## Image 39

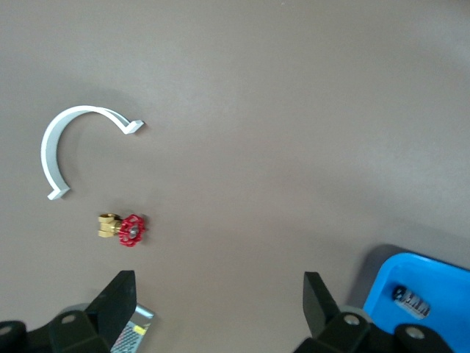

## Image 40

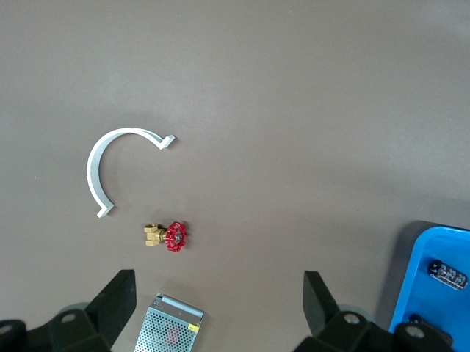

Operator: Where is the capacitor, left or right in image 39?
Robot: right
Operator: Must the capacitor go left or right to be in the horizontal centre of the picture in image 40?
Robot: left
